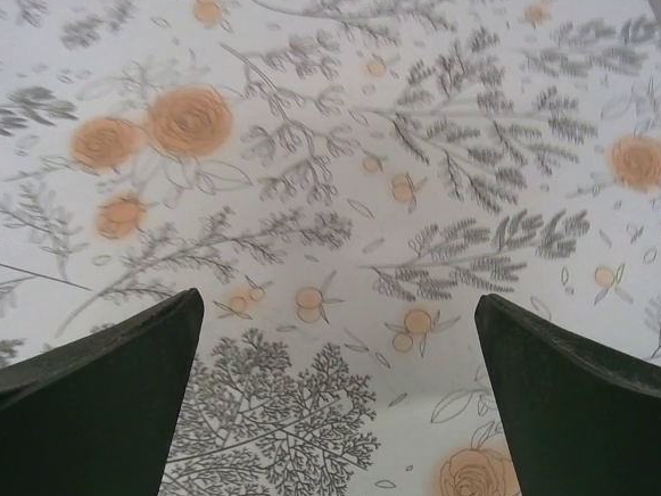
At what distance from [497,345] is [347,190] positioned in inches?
4.15

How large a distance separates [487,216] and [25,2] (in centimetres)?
25.9

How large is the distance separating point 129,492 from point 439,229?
0.507ft

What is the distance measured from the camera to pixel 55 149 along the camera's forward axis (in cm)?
21.1

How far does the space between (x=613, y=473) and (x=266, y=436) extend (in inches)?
5.22

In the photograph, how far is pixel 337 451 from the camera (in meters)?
0.177

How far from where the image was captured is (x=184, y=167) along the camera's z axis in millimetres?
210

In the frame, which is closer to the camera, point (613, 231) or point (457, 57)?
point (613, 231)

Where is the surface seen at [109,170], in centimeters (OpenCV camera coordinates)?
(-10.2, -3.6, 20.8)

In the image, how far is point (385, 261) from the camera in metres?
0.200

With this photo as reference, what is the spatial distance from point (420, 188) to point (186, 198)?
0.356ft

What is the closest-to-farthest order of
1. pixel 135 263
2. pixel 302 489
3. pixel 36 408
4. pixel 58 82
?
pixel 36 408 → pixel 302 489 → pixel 135 263 → pixel 58 82

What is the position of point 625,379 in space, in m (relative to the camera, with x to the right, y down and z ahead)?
(0.052, 0.023, 0.076)

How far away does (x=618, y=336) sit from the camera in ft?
0.633

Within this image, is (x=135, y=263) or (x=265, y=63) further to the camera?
(x=265, y=63)

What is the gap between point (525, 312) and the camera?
4.78 inches

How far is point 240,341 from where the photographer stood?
188 millimetres

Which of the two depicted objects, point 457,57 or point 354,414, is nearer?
point 354,414

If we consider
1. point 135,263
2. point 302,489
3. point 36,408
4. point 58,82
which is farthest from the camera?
point 58,82

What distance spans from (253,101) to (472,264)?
131mm

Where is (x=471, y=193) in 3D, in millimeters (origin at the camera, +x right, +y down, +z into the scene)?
(67, -26, 210)

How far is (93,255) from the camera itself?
0.646ft

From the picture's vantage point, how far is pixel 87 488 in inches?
3.39
